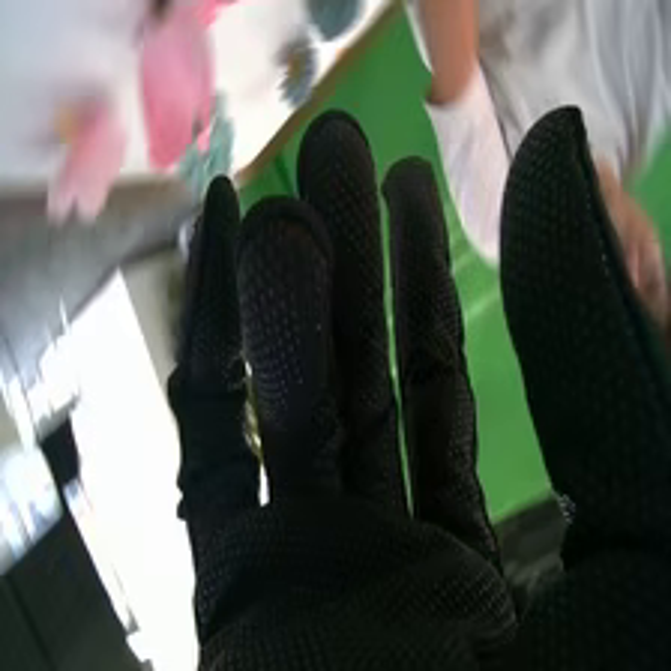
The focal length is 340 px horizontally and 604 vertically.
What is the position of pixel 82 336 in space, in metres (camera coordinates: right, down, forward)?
(-1.940, 0.016, 2.537)

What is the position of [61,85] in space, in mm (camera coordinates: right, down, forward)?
(-139, -70, 169)

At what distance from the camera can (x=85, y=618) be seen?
660 mm

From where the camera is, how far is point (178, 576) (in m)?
2.714

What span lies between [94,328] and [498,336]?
9.011 feet

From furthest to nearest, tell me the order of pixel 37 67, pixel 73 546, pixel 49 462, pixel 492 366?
1. pixel 49 462
2. pixel 492 366
3. pixel 73 546
4. pixel 37 67

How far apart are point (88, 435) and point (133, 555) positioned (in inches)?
25.42

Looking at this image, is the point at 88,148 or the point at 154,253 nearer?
the point at 88,148

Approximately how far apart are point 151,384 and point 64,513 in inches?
80.64

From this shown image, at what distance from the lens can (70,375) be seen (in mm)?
2568

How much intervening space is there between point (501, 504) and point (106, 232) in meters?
2.338

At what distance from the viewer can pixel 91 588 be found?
0.679 metres

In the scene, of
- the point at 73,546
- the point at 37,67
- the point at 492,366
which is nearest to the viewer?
the point at 37,67

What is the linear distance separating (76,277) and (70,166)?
241.1 cm

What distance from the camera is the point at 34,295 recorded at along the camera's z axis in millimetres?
1904

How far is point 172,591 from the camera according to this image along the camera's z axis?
8.980 feet

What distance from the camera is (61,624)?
63.2 cm

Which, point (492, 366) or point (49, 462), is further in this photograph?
point (49, 462)

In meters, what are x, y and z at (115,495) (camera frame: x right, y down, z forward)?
(-1.783, 0.730, 2.678)

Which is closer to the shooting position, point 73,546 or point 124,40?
point 124,40

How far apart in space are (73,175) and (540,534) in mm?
3913

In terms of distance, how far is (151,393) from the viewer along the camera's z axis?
8.364ft

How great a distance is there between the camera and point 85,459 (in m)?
2.672
